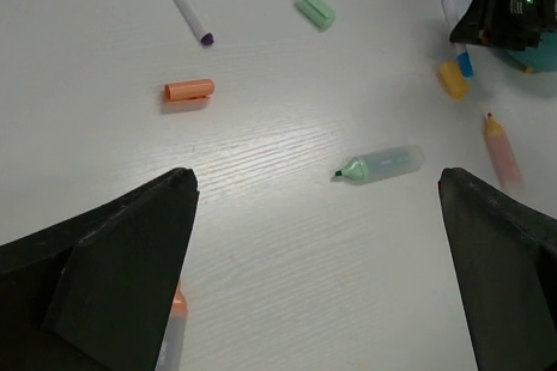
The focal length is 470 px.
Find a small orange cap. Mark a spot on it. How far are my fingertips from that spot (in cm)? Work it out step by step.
Where the fingertips would meet: at (316, 176), depth ≈ 14.9 cm
Small orange cap: at (189, 91), depth ≈ 40.0 cm
Ahead = object depth - fingertip depth = 40.0 - 14.9 = 25.1 cm
Right of the fingertips ≈ -11.8 cm
Down from the fingertips ≈ -4.5 cm
Straight-line distance = √(ahead² + right² + down²) = √(25.1² + (-11.8)² + (-4.5)²) = 28.1 cm
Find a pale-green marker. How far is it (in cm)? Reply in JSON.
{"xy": [373, 166], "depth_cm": 45.1}
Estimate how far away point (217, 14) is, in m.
0.465
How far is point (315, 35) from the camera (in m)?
0.505
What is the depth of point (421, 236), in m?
0.448
